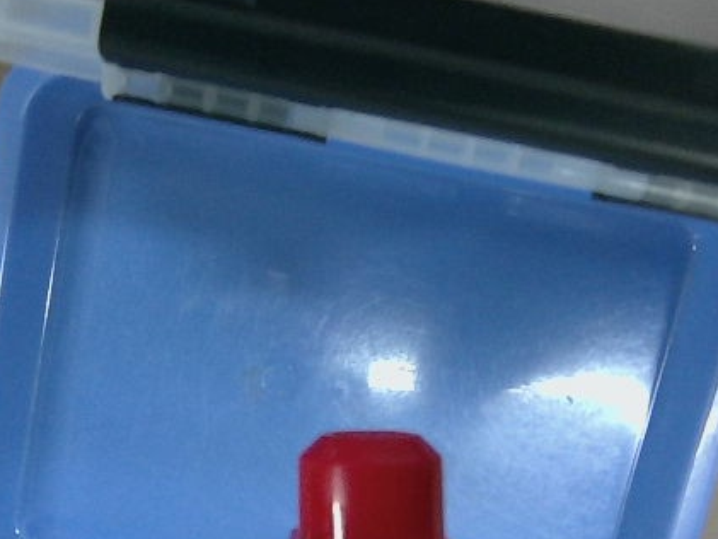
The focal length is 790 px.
At what distance from the camera does the spot at 254,352 appear? I need it in centimetres. Tell me briefly. -> About 36.0 cm from the camera.
What is the Euclidean distance between the spot at 466,379 and the spot at 254,352? I need it in centimetres. Tell me briefly. -> Approximately 9.8 cm.
Depth reading at the spot at 16,331? I need it in centimetres. Tell me briefly. -> Roughly 34.4 cm.
